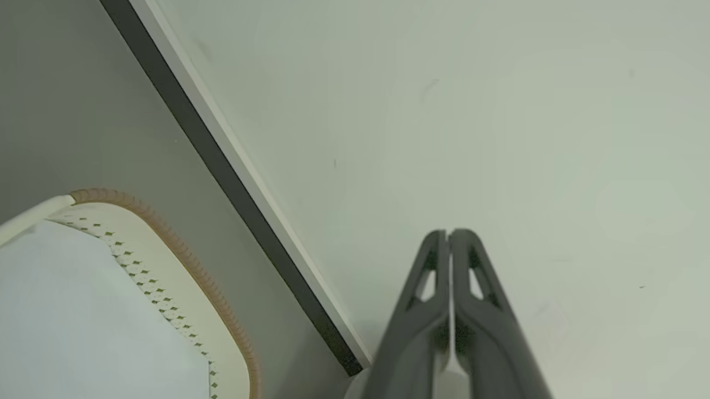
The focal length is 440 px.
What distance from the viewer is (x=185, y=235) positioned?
0.674 m

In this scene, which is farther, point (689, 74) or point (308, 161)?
point (308, 161)

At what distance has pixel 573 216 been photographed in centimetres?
60.3

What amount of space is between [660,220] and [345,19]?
0.519m

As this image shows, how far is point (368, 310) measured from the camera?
2.738ft

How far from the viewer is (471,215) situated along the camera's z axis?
654 mm

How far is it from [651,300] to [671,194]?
21.1 cm

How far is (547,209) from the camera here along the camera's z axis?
60.9cm

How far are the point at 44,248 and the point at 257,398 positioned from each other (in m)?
0.252

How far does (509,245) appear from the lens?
0.662 m

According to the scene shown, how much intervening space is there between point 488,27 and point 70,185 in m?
0.513

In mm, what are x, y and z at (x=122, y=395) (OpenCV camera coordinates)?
(-225, 194, 468)

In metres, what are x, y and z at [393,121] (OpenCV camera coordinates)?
(0.056, -0.108, 0.609)

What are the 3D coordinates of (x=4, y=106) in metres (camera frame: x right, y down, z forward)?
(-0.354, -0.095, 0.510)

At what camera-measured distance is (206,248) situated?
2.304 ft

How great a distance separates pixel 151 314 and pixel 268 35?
362 millimetres

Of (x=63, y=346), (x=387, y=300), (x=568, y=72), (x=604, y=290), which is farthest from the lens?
(x=387, y=300)

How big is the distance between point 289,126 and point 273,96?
46 mm

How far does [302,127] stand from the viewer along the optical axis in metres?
0.656

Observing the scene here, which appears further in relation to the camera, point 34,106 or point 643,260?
point 643,260

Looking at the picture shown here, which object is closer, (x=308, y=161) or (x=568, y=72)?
(x=568, y=72)

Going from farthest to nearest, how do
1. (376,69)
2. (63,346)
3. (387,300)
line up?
(387,300)
(376,69)
(63,346)

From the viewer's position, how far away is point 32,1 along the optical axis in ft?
1.823
